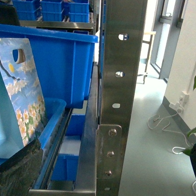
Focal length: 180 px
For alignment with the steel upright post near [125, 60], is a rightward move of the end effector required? Yes.
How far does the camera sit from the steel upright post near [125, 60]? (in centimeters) 23.5
